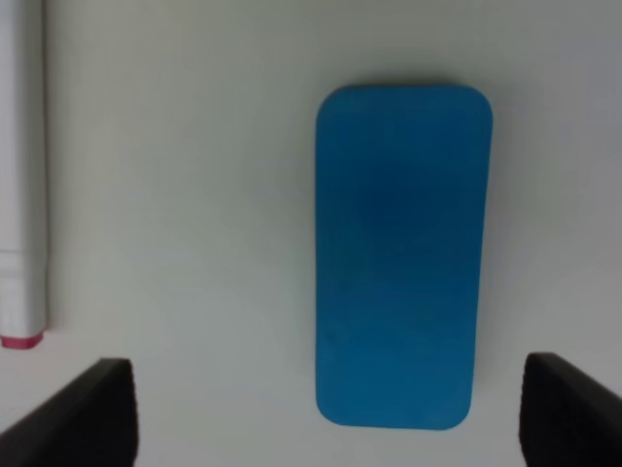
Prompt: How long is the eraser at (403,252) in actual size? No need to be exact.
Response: 0.11 meters.

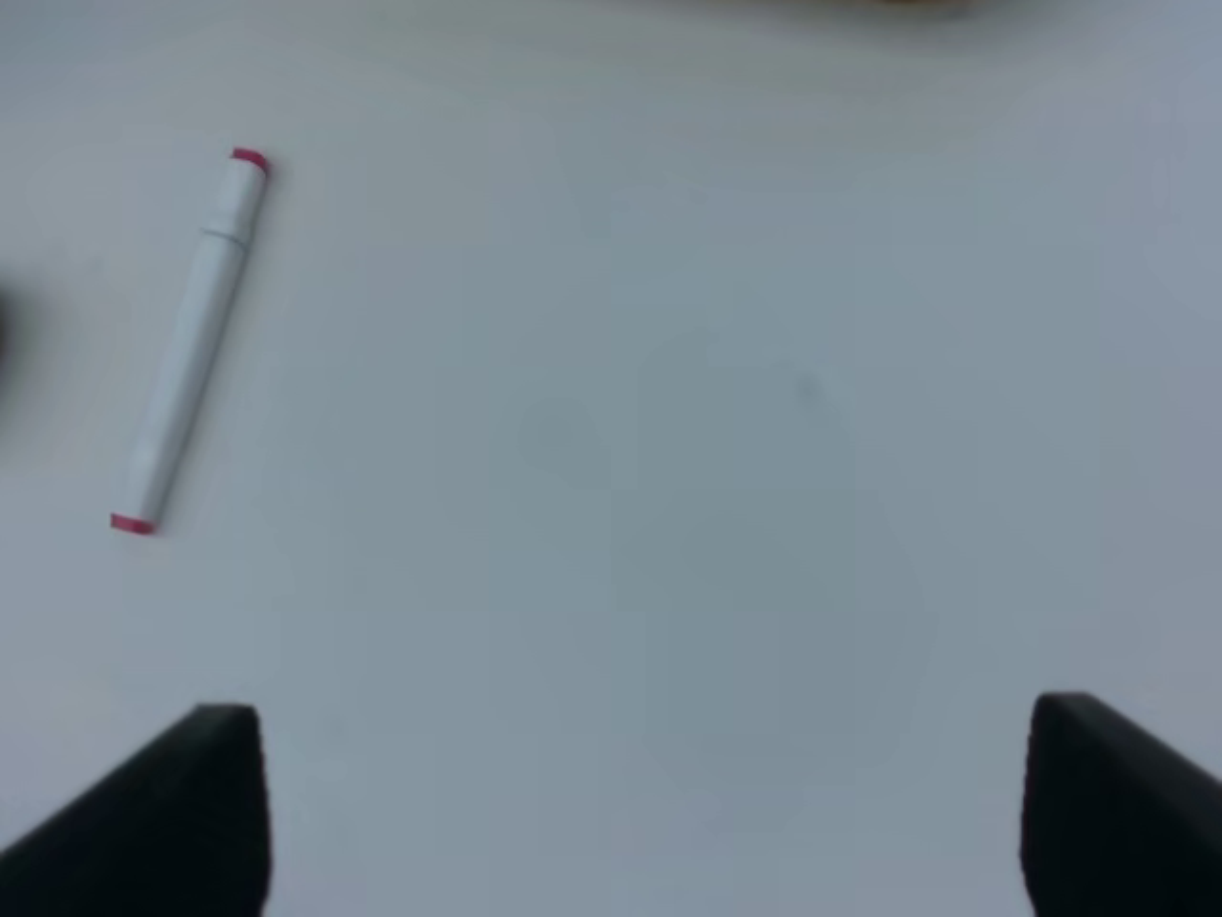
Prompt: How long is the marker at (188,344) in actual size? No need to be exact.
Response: 0.16 meters.

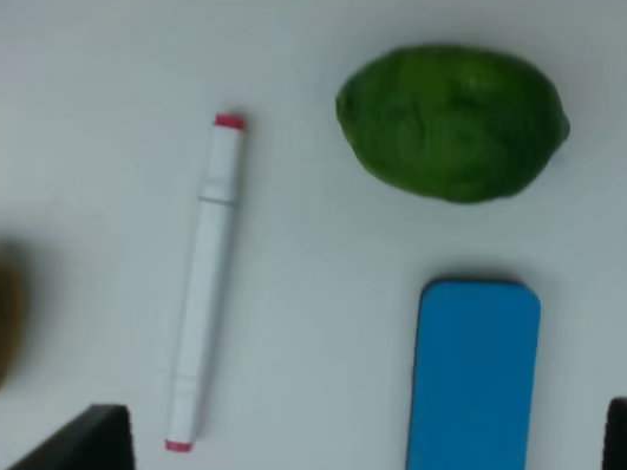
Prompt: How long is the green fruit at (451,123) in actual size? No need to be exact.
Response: 0.09 meters.

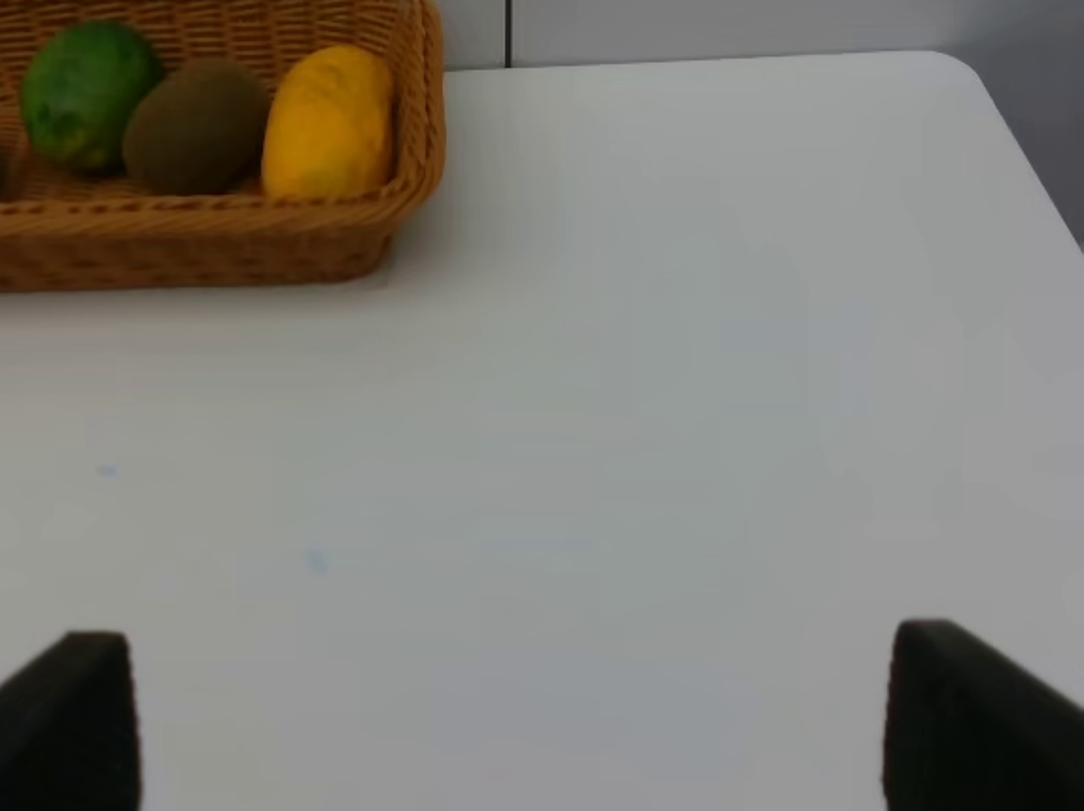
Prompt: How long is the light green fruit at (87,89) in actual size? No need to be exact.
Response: 0.08 meters.

